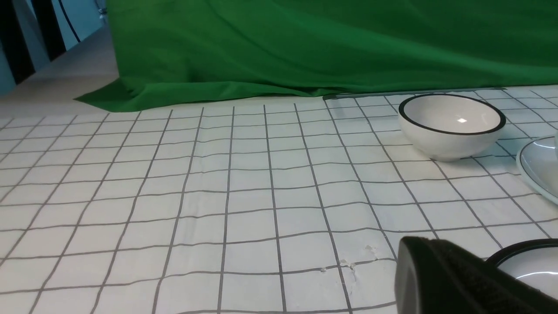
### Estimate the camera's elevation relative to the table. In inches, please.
around 9.5 inches

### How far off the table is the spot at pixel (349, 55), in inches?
around 2.4 inches

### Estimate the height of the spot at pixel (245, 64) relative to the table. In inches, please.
around 2.1 inches

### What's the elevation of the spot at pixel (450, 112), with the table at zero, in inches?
around 1.4 inches

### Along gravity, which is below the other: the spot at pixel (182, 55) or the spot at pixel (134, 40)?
the spot at pixel (182, 55)

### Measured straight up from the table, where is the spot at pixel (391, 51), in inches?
around 2.5 inches

